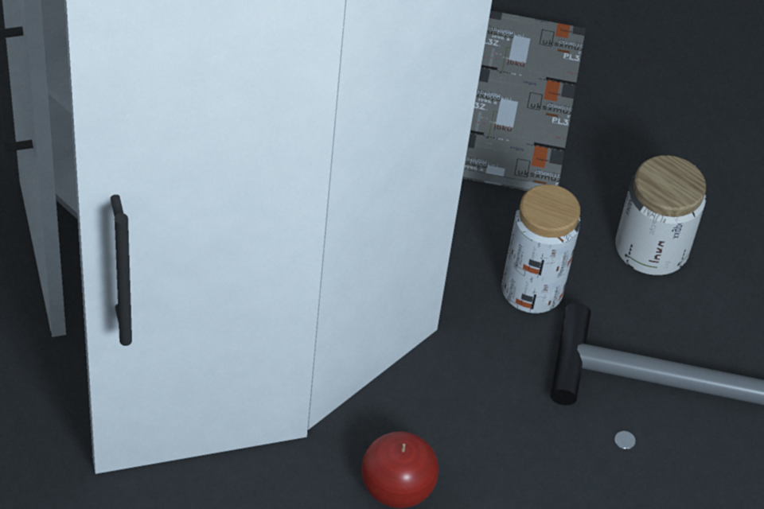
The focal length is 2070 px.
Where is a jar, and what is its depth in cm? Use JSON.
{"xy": [541, 248], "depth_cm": 204.5}
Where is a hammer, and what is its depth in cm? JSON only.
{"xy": [635, 367], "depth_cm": 207.5}
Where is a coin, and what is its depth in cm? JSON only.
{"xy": [625, 440], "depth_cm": 204.6}
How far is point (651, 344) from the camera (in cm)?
212.3
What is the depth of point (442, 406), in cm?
205.6
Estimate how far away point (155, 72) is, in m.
1.556
